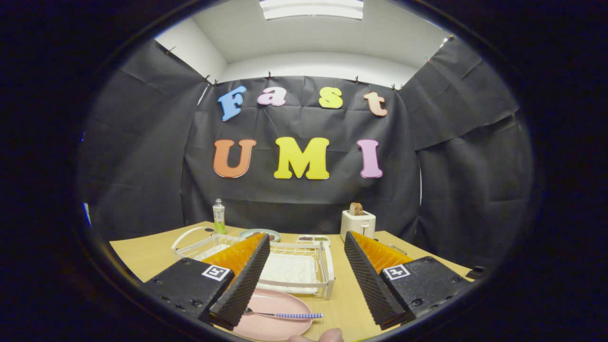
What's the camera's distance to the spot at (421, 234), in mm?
821 mm

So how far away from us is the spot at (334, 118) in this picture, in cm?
105.1 cm

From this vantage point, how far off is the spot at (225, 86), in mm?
1016 mm

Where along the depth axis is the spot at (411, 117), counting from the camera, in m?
0.986 m

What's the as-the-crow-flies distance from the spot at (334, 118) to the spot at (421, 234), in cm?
121.0 cm

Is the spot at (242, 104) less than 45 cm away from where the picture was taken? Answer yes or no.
no

